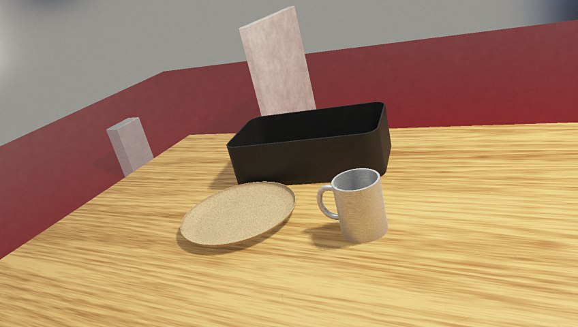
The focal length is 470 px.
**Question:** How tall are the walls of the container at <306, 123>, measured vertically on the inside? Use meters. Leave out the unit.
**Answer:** 0.094

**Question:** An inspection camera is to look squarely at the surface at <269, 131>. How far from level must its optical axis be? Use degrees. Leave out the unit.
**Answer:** 0

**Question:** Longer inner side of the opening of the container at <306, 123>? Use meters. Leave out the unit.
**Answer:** 0.318

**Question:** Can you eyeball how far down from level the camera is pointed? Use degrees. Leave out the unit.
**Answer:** 23

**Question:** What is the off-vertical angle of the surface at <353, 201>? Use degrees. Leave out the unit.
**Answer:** 0

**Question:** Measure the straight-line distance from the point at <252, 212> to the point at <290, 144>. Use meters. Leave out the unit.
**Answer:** 0.154

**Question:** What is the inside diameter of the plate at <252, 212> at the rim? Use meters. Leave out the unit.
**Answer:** 0.221

